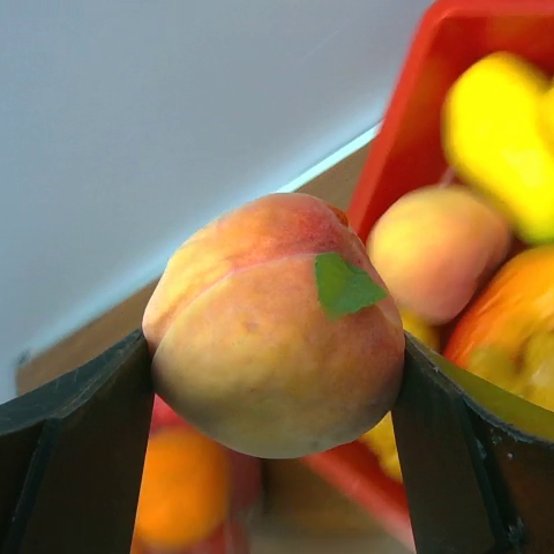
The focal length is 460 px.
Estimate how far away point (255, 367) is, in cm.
10.5
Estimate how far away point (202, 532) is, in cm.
28.5
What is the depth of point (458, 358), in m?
0.257
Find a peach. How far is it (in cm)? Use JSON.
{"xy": [281, 377], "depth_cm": 10.5}
